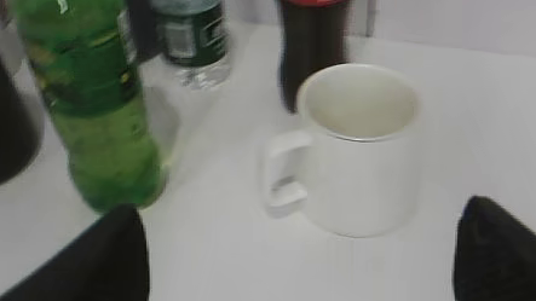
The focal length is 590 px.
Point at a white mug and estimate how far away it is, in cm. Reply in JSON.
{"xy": [353, 151], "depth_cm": 34.4}
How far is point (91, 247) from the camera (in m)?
0.096
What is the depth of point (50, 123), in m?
0.497
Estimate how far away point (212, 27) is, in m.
0.515
